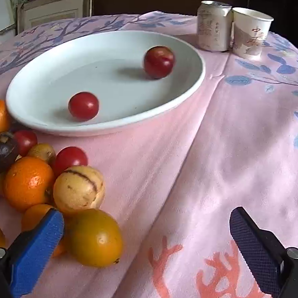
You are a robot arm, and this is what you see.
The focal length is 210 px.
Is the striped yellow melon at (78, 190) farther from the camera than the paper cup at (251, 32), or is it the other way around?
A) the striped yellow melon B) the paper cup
B
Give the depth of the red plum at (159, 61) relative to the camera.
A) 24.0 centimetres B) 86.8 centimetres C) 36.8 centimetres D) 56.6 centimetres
A
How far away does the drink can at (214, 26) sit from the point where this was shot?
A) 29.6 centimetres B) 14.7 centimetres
A
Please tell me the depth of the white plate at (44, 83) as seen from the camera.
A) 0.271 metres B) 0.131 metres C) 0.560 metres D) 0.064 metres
A
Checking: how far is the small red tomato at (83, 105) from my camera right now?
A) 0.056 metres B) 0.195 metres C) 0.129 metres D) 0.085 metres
B
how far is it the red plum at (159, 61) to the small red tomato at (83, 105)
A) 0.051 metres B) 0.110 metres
B
